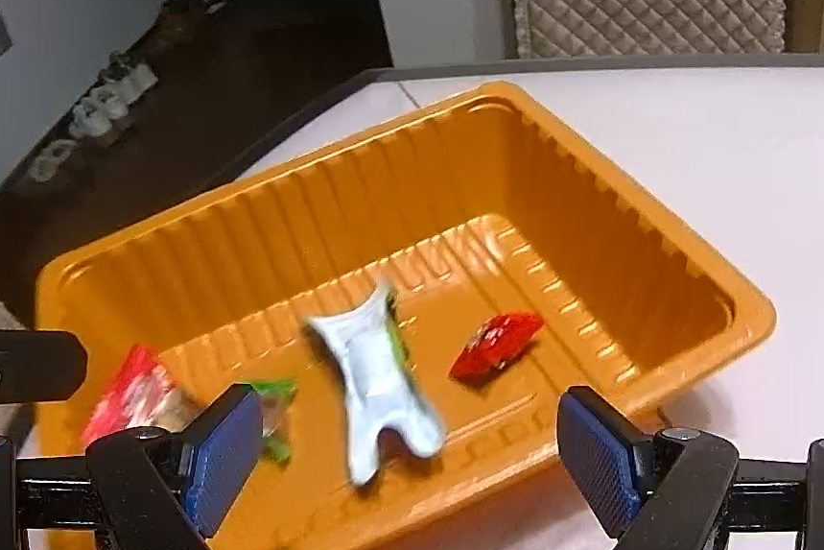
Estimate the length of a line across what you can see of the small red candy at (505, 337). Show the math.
Real size ≈ 4.7 cm
Opposite edges: (460, 383), (531, 312)
Size in pixels = sqrt((531 - 460)^2 + (383 - 312)^2) = 100 px
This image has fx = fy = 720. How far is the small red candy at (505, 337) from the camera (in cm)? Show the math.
Depth = focal length * real size / size in pixels = 720 * 4.7 / 100 = 33.8 cm
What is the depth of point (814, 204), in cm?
36.8
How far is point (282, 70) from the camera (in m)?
2.298
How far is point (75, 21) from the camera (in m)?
2.211
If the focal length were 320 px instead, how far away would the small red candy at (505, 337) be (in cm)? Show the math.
Depth = focal length * real size / size in pixels = 320 * 4.7 / 100 = 15.0 cm
